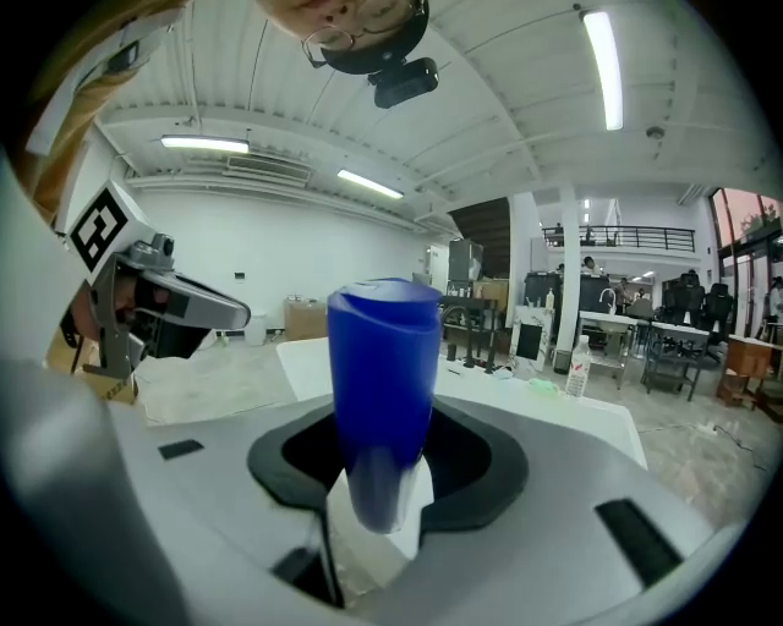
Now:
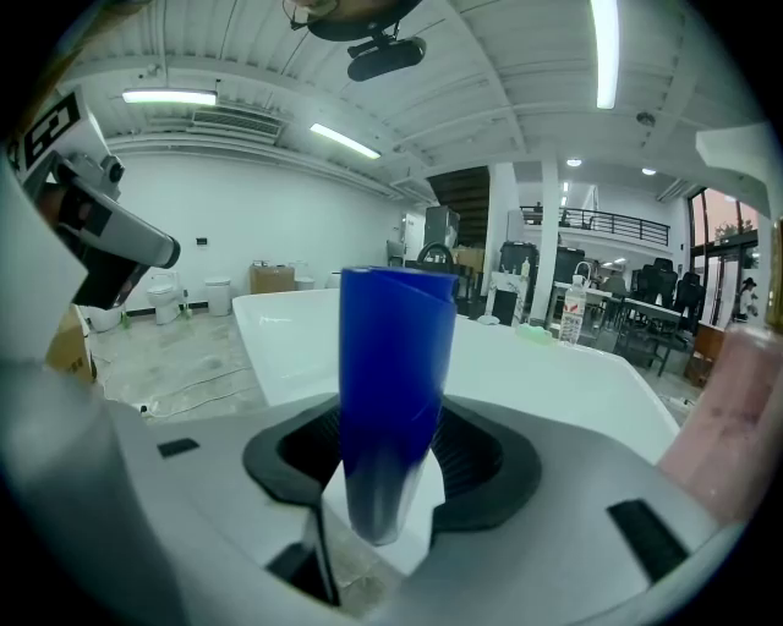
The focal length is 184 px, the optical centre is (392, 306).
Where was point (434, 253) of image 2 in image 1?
[459, 287]
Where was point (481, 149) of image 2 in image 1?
[499, 181]
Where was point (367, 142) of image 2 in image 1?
[390, 184]
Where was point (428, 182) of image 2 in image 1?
[450, 216]
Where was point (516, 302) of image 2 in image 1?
[541, 336]
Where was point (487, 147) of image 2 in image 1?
[504, 179]
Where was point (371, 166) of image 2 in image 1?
[395, 204]
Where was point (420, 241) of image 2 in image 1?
[445, 272]
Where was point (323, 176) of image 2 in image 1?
[351, 215]
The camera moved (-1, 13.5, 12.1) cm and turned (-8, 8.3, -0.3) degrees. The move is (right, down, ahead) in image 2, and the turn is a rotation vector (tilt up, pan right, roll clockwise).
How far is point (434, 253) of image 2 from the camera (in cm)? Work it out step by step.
In image 1: (459, 287)
Lens distortion: small
Corrected for the turn = (459, 287) rotated by (8, -8.3, 0.3) degrees = (431, 262)
Shift in y = 262 - 253 = 9 px, too small to triangulate
Depth ≈ 316.3 cm
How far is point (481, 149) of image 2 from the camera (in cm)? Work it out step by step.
In image 1: (499, 181)
Lens distortion: too large to triangulate
Depth ≈ 228.8 cm
